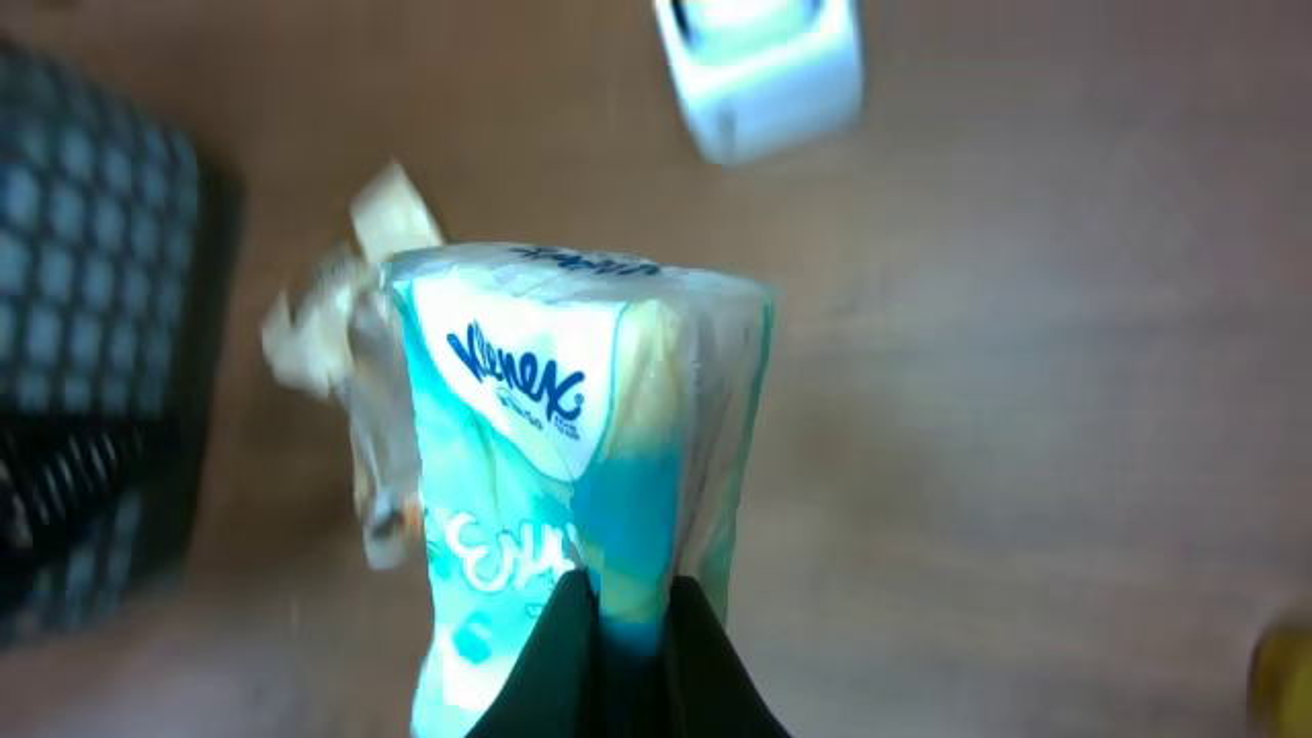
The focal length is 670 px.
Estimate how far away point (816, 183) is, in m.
0.360
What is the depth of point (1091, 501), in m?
0.304
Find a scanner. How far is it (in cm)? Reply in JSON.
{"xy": [763, 72], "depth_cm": 31.7}
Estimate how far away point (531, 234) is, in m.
0.415
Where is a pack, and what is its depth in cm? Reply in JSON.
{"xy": [556, 413], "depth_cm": 7.3}
